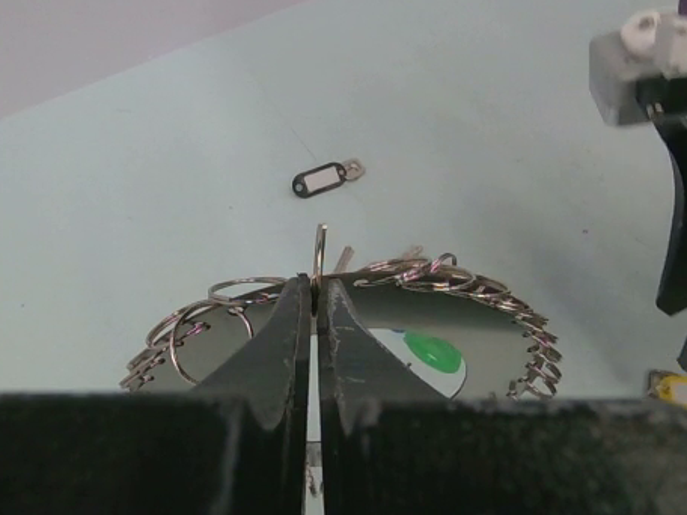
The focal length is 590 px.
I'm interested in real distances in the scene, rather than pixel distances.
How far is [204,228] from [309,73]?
0.725 ft

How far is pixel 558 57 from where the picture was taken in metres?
0.58

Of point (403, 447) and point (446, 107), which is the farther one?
point (446, 107)

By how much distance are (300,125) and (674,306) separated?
36.3cm

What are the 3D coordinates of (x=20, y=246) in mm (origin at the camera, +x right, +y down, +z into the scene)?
(-298, -10, 529)

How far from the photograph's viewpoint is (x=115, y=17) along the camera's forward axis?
624 mm

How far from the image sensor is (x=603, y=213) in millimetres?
461

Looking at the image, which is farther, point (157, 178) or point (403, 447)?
point (157, 178)

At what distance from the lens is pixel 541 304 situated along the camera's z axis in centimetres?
42.3

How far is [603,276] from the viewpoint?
0.43m

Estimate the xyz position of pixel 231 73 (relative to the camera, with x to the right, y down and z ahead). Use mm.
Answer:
(-125, -206, 640)

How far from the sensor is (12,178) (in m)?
0.59

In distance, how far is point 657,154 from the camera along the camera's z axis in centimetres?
48.8

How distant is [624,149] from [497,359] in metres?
0.37

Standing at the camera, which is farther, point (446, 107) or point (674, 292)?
point (446, 107)

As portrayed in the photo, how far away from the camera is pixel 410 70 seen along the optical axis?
599mm

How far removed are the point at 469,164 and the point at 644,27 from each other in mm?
297
